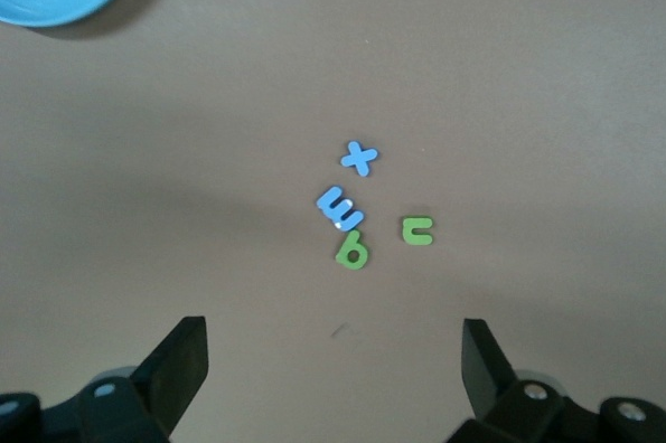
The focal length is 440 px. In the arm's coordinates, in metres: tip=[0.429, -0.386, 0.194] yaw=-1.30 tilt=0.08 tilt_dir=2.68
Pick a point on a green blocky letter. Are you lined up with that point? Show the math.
Green blocky letter: pixel (352, 247)
Where the gripper would land: (362, 217)
Gap right in the image ~ -0.010 m
Gap up in the image ~ -0.027 m
Image right, in the arm's axes = (cos(yaw), sin(yaw)) = (cos(-1.30), sin(-1.30)) = (0.267, -0.964)
Image up, in the arm's axes = (-sin(yaw), cos(yaw)) = (0.964, 0.267)
Move = gap right * image right + gap up * image up = -0.010 * (0.267, -0.964) + (-0.027) * (0.964, 0.267) = (-0.029, 0.002) m
Goal = tip + move = (0.429, -0.386) + (-0.029, 0.002) = (0.400, -0.384) m
Length of the move = sqrt((-0.029)**2 + 0.002**2) = 0.029 m
Lined up (within 0.02 m)? 0.029 >= 0.02, so no
